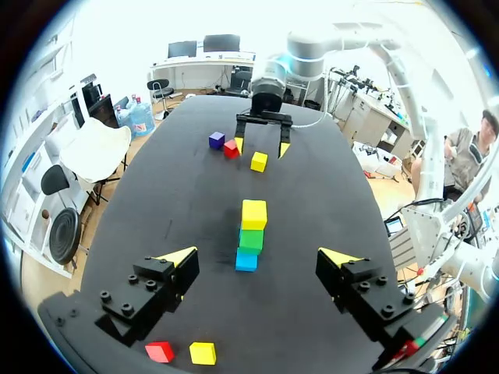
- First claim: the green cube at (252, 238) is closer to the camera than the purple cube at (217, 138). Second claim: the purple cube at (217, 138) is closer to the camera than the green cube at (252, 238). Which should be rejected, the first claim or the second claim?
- The second claim.
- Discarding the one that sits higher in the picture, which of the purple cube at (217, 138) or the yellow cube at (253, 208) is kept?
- The yellow cube.
